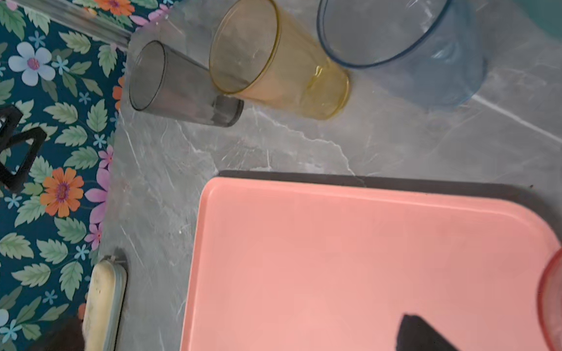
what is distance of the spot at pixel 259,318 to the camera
approximately 39.6 centimetres
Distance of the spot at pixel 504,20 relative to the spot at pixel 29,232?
approximately 82.9 centimetres
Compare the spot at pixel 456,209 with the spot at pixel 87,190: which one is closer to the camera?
the spot at pixel 456,209
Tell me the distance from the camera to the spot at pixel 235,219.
approximately 43.9 centimetres
